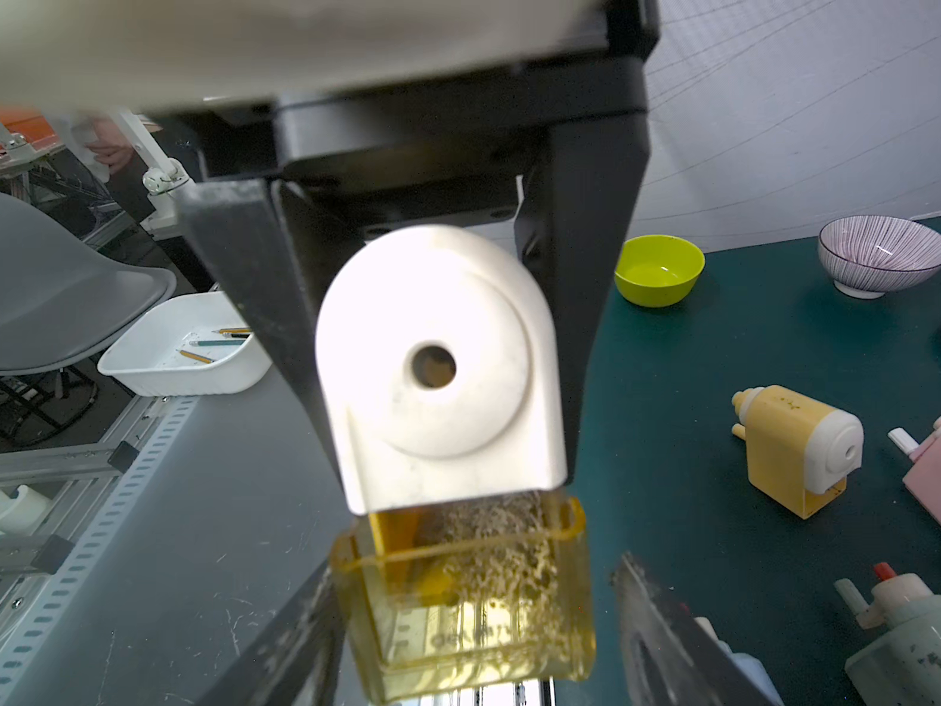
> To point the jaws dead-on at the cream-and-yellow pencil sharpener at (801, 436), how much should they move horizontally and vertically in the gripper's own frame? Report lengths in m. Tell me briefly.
Go 0.235 m right and 0.097 m down.
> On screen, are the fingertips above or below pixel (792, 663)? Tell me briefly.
The fingertips appear above pixel (792, 663) in the image.
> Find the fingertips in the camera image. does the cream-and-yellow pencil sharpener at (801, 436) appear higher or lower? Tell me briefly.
The cream-and-yellow pencil sharpener at (801, 436) is higher in the camera image.
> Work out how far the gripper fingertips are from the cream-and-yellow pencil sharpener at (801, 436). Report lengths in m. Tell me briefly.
About 0.309 m straight-line.
